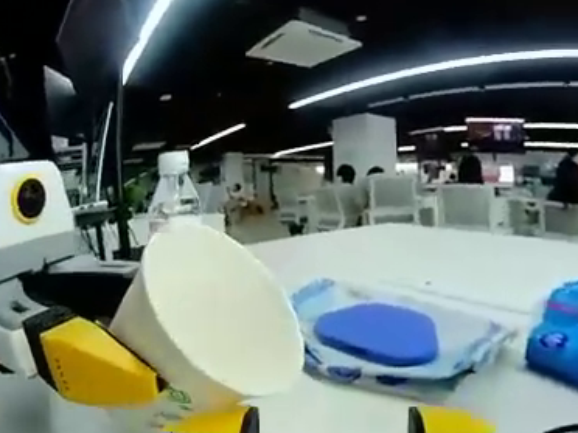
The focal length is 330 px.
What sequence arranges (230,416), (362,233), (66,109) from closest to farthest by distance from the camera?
(230,416) → (362,233) → (66,109)

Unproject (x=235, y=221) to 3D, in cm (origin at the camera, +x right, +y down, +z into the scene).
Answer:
(-83.3, 6.2, 511.8)

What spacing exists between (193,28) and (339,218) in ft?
8.696

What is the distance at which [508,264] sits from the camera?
49.9 cm

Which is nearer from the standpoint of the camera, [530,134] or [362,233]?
[362,233]

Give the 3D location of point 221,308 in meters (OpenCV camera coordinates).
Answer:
(-0.022, 0.029, 0.101)

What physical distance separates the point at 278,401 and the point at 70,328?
14.8cm

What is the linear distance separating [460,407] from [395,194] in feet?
9.737

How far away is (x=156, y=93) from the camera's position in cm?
466.2

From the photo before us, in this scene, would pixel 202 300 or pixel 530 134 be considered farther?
pixel 530 134

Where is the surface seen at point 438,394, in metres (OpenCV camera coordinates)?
(0.096, 0.115, 0.176)

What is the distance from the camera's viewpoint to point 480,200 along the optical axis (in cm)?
231.5

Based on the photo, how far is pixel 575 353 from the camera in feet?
0.467

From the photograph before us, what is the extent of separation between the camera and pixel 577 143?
140.51 inches

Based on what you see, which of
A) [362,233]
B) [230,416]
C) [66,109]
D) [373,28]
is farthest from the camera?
[373,28]

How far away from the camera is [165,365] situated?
85mm

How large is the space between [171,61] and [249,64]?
1026mm

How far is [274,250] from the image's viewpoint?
0.735 metres

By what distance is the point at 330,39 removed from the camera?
10.251 feet

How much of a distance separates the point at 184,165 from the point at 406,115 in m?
5.260

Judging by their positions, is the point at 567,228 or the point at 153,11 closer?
the point at 567,228

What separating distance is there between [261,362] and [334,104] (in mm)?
5391

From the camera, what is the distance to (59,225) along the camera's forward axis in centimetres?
17.1
